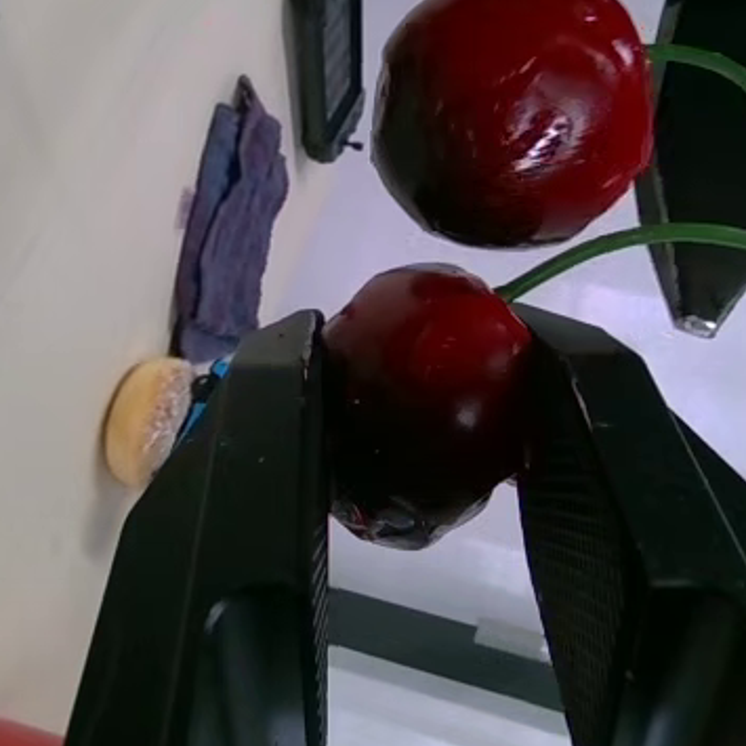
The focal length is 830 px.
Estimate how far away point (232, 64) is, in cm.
52.5
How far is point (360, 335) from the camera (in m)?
0.09
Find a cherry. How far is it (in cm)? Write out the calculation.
Pixel: (513, 101)
Edges: (377, 105), (650, 105)
Apparent size = 650 - 377 = 273 px
Physical size ≈ 3.0 cm
Distance from the camera = focal length × physical size / apparent size = 830 × 3.0 / 273 = 9.1 cm
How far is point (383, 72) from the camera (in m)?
0.09
